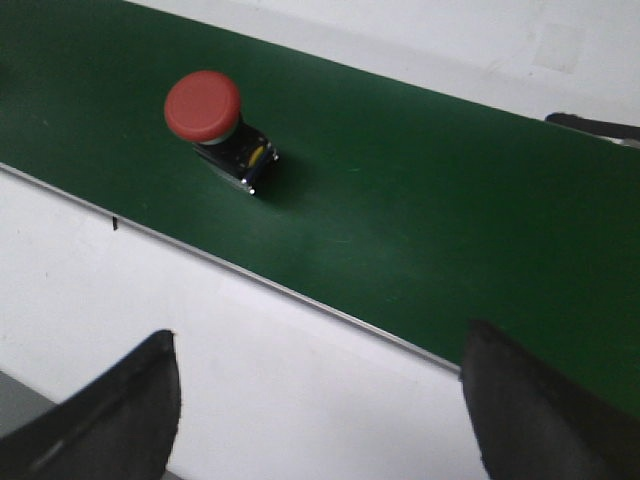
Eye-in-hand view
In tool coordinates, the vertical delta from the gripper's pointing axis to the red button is 46 mm up.
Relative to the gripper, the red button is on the left.
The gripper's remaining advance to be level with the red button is 126 mm.
